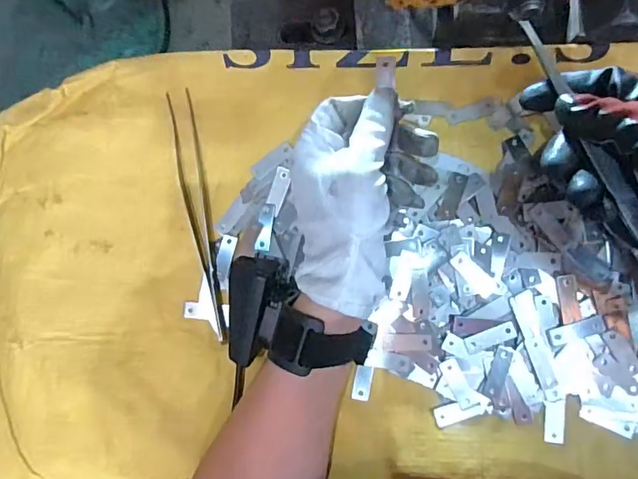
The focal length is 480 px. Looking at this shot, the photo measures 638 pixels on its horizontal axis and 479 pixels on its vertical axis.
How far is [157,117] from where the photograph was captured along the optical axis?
1.203 ft

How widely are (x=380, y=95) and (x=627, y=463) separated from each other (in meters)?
0.288

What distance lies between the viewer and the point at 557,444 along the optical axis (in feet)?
1.069

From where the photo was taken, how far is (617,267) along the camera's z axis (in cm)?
32.4

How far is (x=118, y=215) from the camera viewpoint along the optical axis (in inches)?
14.39

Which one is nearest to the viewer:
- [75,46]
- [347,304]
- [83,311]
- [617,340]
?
[347,304]

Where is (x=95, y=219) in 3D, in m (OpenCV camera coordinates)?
(-0.170, -0.015, 0.366)

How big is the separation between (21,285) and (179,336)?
123 mm

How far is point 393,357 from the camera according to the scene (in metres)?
0.342

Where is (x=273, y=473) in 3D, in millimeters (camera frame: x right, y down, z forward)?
(-28, 144, 295)

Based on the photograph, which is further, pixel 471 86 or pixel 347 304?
pixel 471 86

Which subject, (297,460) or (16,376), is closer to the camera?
(297,460)

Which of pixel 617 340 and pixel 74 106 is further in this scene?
pixel 74 106

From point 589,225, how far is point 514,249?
0.051 m

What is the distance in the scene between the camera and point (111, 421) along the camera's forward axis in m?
0.351

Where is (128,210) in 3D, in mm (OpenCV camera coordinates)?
(-145, -22, 366)

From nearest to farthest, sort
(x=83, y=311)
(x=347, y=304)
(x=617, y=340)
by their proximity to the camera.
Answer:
(x=347, y=304), (x=617, y=340), (x=83, y=311)

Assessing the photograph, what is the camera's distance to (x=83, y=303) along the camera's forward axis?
0.362 metres

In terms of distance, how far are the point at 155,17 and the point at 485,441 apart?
1.125 metres

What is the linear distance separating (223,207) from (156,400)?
5.95 inches

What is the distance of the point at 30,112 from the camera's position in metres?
0.373

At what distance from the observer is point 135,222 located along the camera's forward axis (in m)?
0.366

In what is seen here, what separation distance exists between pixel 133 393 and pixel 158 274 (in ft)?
0.290
